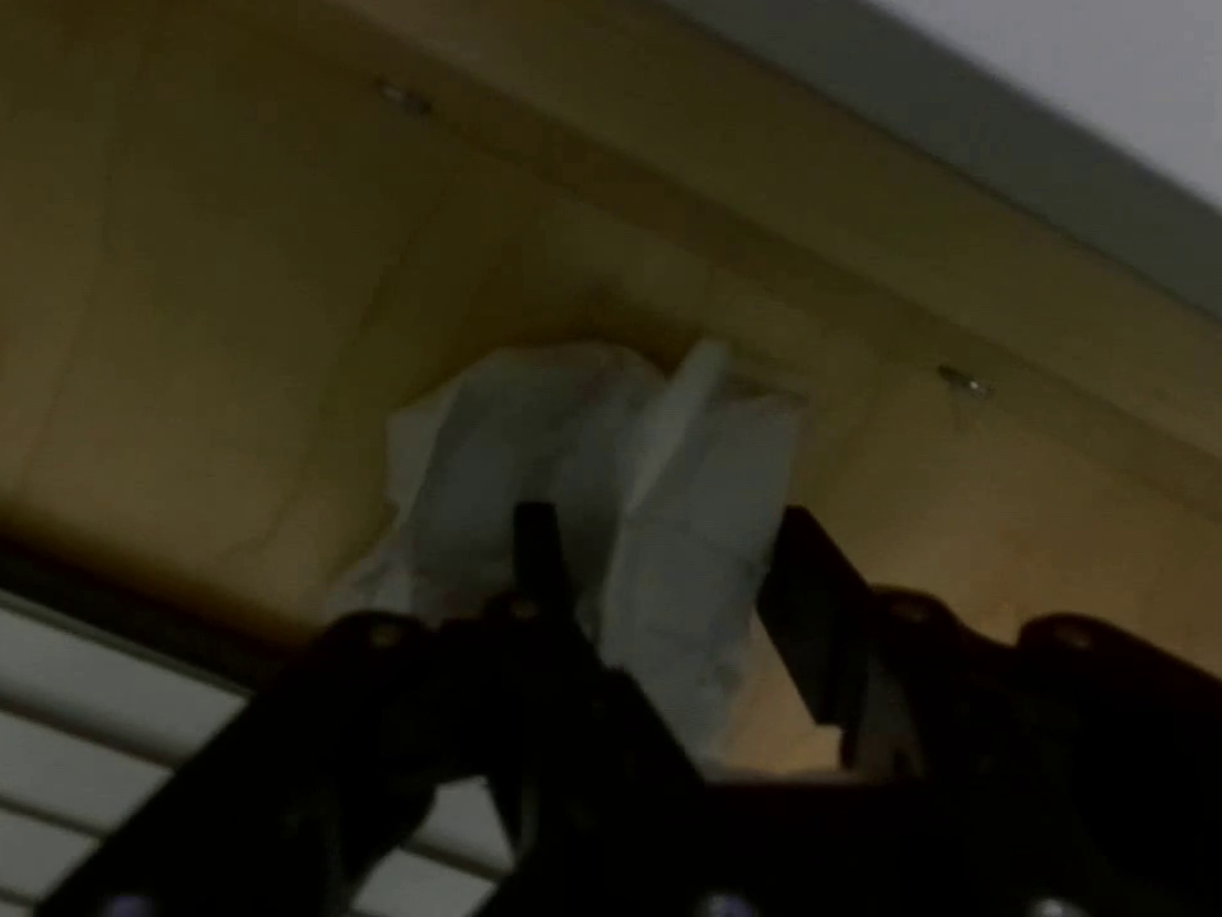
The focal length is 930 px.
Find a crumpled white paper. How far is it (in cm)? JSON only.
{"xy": [546, 426], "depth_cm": 16.2}
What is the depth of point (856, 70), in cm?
7.2
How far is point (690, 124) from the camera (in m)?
0.083
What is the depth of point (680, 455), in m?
0.162
